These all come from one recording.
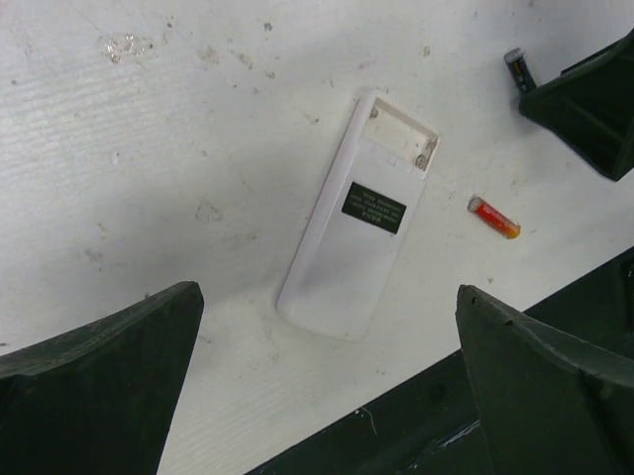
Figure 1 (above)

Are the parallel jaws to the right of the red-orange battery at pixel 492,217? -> no
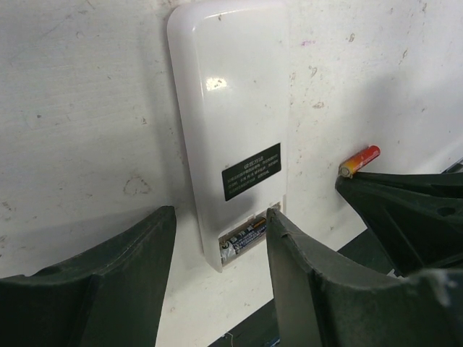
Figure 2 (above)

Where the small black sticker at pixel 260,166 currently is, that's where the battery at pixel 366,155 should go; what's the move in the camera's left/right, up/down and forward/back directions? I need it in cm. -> 9.3 cm to the left / 1.2 cm down / 9.1 cm back
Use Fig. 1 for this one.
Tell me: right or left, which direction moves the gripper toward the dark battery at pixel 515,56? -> right
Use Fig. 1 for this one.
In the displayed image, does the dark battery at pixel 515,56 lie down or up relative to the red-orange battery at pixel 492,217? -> up
